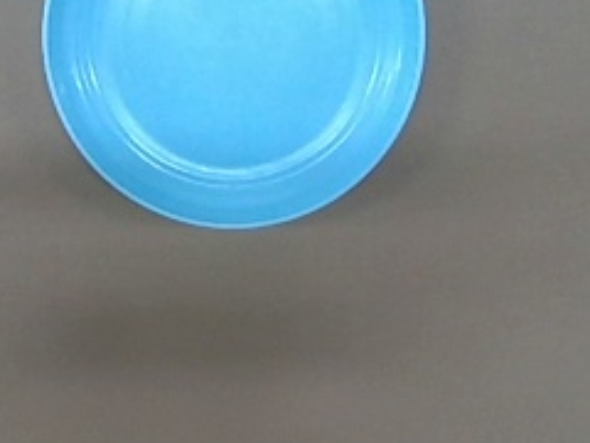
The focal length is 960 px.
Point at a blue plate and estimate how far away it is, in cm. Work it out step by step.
Pixel: (234, 23)
Opposite edges: (43, 35), (424, 35)
Size in pixels = 424 - 43 = 381 px
Physical size ~ 19.7 cm
Distance from the camera = focal length * physical size / size in pixels = 960 * 19.7 / 381 = 49.6 cm
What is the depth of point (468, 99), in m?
0.525
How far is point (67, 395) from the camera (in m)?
0.567
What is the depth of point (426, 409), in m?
0.570
